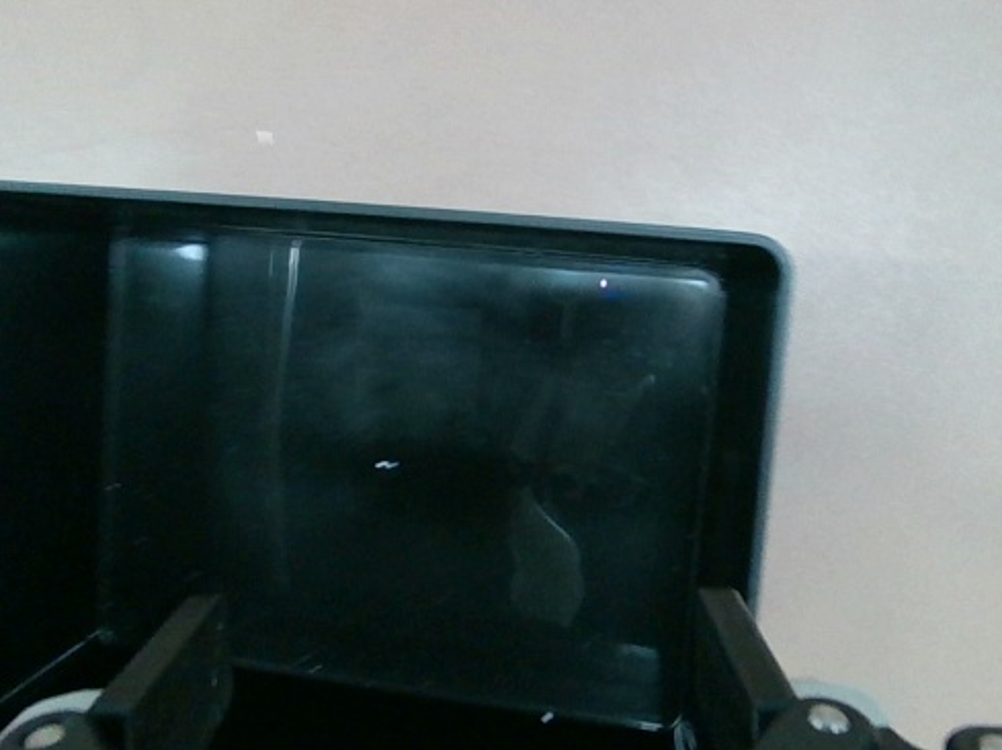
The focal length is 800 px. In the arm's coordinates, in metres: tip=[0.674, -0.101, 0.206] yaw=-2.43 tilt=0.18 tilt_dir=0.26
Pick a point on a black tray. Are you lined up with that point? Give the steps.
Black tray: pixel (759, 419)
Spot straight below the gripper: (561, 427)
Offset right in the image ≈ 0.080 m
Offset up in the image ≈ 0.016 m
Image right, in the arm's axes = (cos(yaw), sin(yaw)) = (cos(-2.43), sin(-2.43)) = (-0.757, -0.653)
Image up, in the arm's axes = (-sin(yaw), cos(yaw)) = (0.653, -0.757)
Move = offset right × image right + offset up × image up = 0.080 × (-0.757, -0.653) + 0.016 × (0.653, -0.757) = (-0.050, -0.064) m
New position = tip + move = (0.674, -0.101) + (-0.050, -0.064) = (0.624, -0.165) m
Length of the move = √((-0.050)² + (-0.064)²) = 0.081 m
Lined up (within 0.02 m)? 0.081 ≥ 0.02, so no
